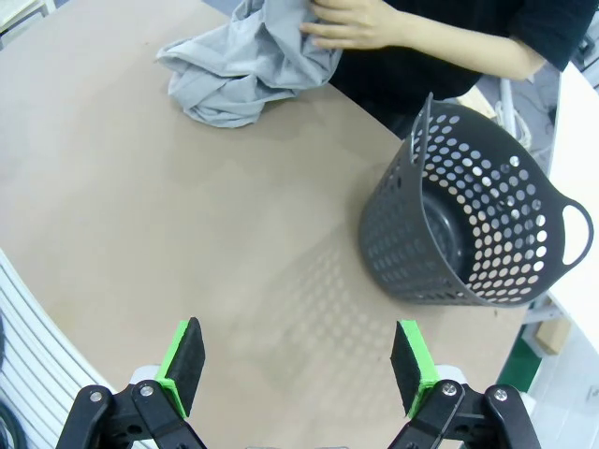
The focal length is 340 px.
- Tell me how far into the scene pixel (x=140, y=348) sits, measured from the camera. I need it in centimeters. Just the number.
= 39
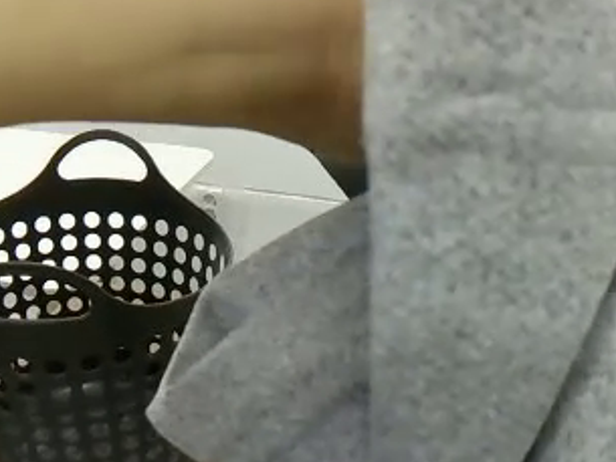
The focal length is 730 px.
- Tell me how far into the scene pixel (x=534, y=202) sits, measured from the camera. I need it in centimeters. Just the number.
= 7
